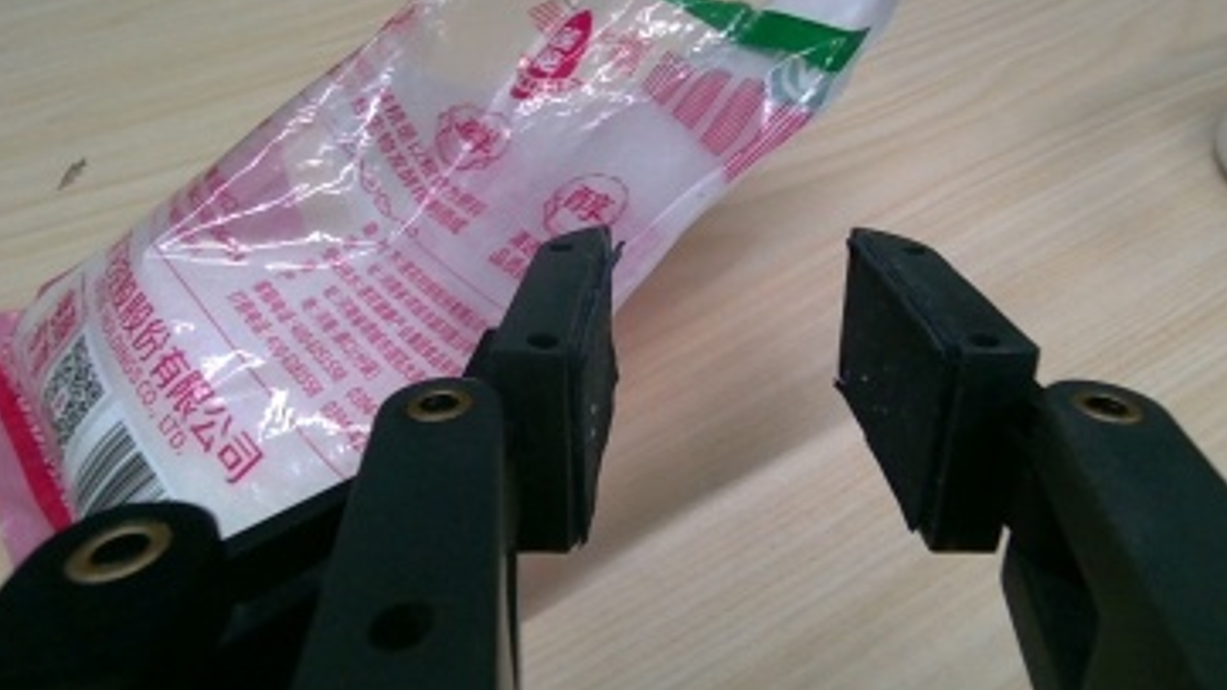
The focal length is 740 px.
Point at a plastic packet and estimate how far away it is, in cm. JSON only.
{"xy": [531, 113], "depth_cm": 18.5}
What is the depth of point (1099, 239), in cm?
22.6
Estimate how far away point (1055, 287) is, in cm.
21.4
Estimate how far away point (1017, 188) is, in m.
0.241
